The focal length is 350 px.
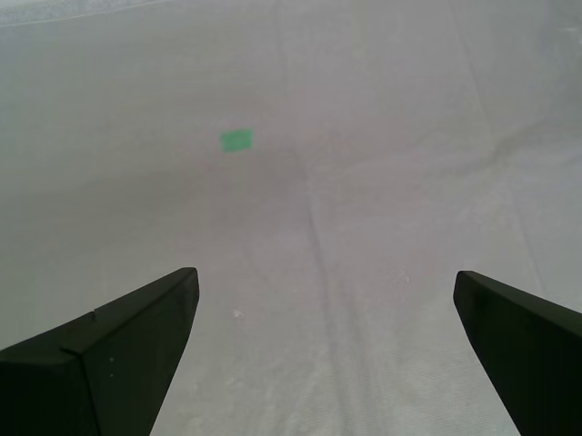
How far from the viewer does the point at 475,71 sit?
33.9 cm

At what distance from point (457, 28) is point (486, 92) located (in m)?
0.077

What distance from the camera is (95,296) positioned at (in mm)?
284

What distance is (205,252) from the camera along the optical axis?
293 mm

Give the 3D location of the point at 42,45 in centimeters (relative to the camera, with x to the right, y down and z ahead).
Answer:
(-25.4, -17.4, 34.8)

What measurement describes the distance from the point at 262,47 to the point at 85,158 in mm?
198

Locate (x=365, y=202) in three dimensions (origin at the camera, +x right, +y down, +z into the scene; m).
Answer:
(0.059, -0.015, 0.305)

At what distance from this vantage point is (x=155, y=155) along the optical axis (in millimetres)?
317

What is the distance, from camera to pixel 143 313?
74 mm

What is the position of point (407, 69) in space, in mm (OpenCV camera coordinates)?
(108, -146, 340)

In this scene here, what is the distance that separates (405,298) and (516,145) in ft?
0.581

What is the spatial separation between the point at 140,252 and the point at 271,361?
14.0 centimetres

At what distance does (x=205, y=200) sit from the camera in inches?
12.03

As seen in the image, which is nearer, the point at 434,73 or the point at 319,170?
the point at 319,170

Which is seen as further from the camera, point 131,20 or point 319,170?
point 131,20

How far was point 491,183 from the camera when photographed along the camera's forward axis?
0.310 metres

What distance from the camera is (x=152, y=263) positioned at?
0.955 feet

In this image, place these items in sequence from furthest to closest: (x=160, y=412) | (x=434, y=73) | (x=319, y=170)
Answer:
(x=434, y=73)
(x=319, y=170)
(x=160, y=412)

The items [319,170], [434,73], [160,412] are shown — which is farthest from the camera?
[434,73]

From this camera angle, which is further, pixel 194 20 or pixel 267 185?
pixel 194 20

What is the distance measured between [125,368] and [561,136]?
1.280ft

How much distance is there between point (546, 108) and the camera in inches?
12.94

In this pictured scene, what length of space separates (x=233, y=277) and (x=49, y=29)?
1.045ft
